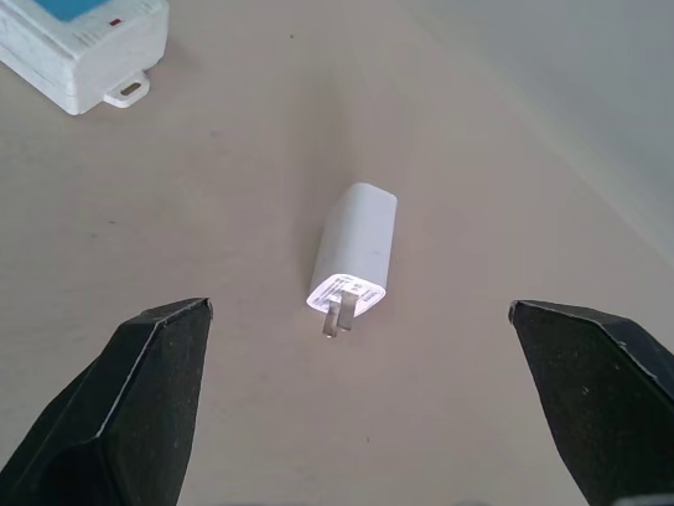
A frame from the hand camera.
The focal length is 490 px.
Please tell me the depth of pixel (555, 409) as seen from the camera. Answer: Seen from the camera, pixel (555, 409) lies at a depth of 8.7 cm.
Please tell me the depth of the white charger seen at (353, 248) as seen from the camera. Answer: Seen from the camera, the white charger seen at (353, 248) lies at a depth of 19.5 cm.
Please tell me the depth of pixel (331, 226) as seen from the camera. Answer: Seen from the camera, pixel (331, 226) lies at a depth of 22.0 cm.
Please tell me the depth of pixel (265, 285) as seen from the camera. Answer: Seen from the camera, pixel (265, 285) lies at a depth of 21.2 cm.
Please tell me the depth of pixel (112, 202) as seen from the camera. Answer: Seen from the camera, pixel (112, 202) lies at a depth of 19.5 cm.
